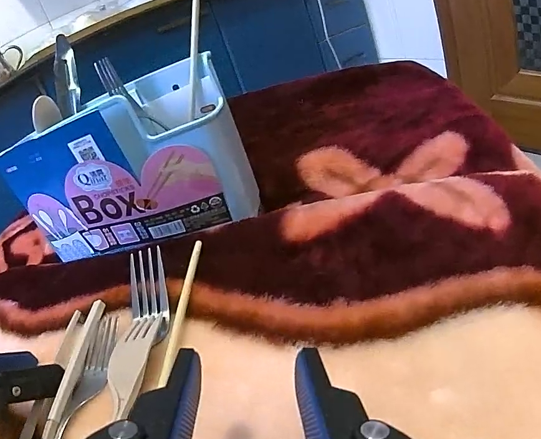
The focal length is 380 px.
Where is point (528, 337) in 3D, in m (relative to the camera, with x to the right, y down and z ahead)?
(0.109, 0.045, 0.127)

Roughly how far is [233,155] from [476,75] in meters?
1.331

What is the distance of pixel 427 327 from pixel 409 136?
0.192m

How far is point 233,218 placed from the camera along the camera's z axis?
273 mm

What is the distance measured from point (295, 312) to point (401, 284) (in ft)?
0.175

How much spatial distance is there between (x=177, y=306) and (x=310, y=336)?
0.082 m

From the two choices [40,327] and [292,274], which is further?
[40,327]

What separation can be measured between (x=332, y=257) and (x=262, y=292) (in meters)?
0.042

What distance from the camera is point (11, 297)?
0.276 m

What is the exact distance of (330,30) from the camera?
1205 mm

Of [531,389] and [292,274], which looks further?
[292,274]

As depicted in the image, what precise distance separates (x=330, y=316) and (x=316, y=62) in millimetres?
1165

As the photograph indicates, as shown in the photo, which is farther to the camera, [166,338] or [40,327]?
[40,327]

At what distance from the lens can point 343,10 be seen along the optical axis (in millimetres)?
1238

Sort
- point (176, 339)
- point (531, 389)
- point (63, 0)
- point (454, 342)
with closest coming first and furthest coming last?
point (531, 389), point (454, 342), point (176, 339), point (63, 0)

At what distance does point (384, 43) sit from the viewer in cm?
140.8

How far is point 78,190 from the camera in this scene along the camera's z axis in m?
0.248

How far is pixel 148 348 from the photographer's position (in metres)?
0.174

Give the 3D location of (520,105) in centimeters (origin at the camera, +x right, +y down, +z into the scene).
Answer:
(91.2, -44.0, 113.5)

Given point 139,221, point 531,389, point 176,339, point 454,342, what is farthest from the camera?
point 139,221

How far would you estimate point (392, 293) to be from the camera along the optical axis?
171mm

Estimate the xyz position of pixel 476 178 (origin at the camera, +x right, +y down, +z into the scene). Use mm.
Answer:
(133, -29, 221)

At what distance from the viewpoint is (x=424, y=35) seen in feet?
4.176
